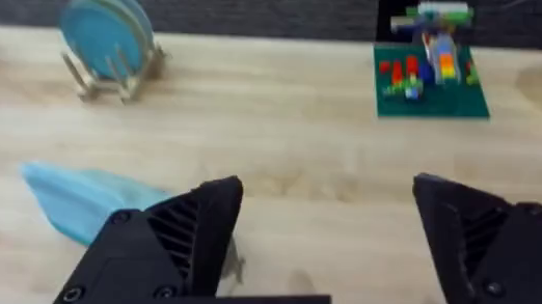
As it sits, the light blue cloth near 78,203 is 9.2 cm tall.
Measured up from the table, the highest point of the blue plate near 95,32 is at 11.7 cm.
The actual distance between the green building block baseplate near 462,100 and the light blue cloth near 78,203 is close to 50.4 cm.
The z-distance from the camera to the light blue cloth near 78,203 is 39.3 cm.
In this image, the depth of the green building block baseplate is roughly 55.7 cm.
